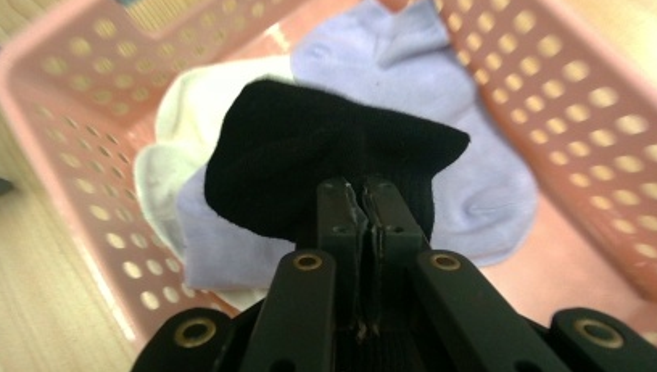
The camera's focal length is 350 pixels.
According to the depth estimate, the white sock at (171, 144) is 0.209 m from the camera.
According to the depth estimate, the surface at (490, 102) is 0.202 m from the camera.
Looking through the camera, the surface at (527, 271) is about 0.196 m away.
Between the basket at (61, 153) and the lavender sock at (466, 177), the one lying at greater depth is the lavender sock.
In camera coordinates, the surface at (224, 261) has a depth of 0.179 m.
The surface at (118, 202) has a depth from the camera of 0.168 m.
